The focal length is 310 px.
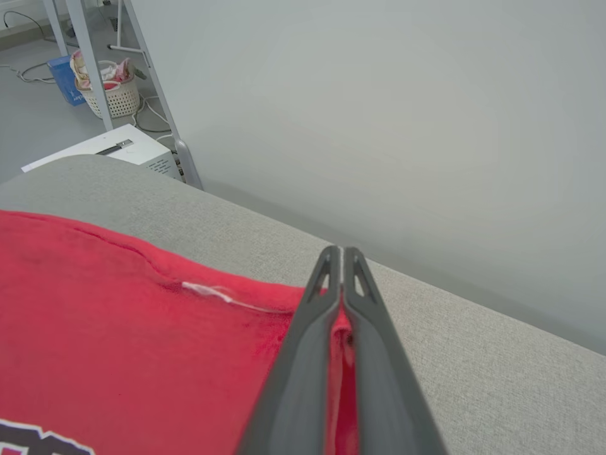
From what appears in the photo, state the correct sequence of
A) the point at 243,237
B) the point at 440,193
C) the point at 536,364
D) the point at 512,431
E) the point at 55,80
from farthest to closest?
the point at 55,80, the point at 440,193, the point at 243,237, the point at 536,364, the point at 512,431

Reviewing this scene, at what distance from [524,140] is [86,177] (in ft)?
2.03

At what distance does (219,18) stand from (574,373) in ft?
2.20

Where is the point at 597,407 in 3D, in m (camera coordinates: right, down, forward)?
(0.280, 0.173, 0.262)

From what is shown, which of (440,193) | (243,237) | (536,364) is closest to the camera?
(536,364)

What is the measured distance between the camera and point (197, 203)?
1.494ft

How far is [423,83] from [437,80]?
0.058 ft

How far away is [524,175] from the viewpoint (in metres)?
0.37

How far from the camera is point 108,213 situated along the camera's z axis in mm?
436

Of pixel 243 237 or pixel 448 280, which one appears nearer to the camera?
pixel 243 237

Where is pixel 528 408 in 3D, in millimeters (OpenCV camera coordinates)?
(207, 167, 263)

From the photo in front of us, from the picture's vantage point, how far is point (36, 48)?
6.488 feet

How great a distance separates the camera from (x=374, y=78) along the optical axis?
16.23 inches

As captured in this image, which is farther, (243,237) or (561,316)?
(561,316)

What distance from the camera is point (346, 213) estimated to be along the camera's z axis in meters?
0.62

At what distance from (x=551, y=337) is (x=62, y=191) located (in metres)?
0.67

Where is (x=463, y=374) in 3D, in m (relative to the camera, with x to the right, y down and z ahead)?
(0.155, 0.143, 0.286)

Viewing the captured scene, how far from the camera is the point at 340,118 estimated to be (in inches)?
19.17

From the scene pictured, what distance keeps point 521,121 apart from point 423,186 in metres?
0.16

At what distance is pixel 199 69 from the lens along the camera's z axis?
608mm

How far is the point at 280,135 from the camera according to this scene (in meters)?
0.59

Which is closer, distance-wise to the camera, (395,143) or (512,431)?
(512,431)

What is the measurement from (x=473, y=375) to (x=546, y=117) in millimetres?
291
